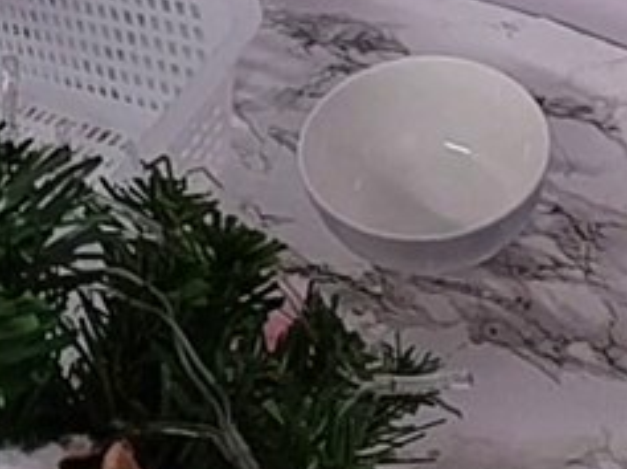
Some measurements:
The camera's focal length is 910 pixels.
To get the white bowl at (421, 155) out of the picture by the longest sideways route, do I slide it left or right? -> left
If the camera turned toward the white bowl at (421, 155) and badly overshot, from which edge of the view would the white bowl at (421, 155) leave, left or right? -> left
